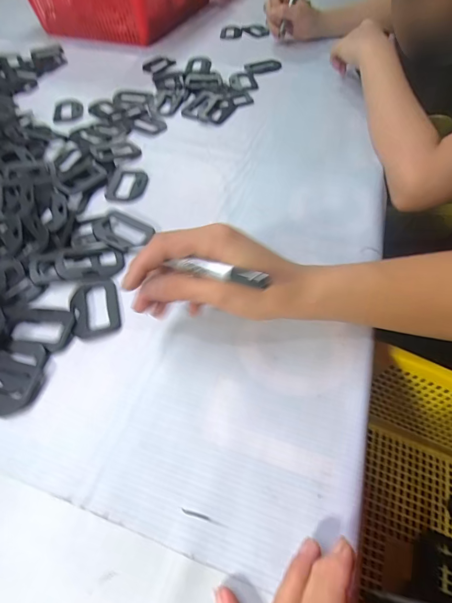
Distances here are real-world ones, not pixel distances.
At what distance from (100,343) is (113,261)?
3.52 inches

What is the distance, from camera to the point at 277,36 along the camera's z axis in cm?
67.0

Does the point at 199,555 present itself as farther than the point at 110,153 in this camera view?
No

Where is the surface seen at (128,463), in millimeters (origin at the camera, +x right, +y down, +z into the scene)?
(-65, 108, 242)

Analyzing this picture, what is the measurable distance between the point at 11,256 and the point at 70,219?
7.4cm

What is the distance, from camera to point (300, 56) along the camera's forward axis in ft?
2.10

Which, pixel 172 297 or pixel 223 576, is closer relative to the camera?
pixel 223 576

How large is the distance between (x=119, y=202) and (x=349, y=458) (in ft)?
1.12

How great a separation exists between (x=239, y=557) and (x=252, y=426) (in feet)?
0.25

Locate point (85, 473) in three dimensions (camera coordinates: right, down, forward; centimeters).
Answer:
(-9.3, 11.4, 23.9)

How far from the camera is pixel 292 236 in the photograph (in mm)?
372

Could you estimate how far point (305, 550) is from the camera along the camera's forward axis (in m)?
0.20

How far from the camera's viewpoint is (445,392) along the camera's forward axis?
1.091ft

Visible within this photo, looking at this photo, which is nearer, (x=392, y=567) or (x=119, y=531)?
(x=119, y=531)

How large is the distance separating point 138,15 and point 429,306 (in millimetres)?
708

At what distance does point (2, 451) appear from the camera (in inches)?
9.81

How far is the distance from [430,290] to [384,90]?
0.33 metres

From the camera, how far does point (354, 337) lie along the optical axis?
29.1 centimetres

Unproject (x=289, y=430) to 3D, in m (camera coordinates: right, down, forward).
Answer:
(0.044, 0.089, 0.252)

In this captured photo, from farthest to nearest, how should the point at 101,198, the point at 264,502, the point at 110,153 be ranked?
the point at 110,153, the point at 101,198, the point at 264,502

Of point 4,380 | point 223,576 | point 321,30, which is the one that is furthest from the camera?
point 321,30

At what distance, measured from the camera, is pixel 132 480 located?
235 mm

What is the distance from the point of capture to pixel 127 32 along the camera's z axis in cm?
67.3
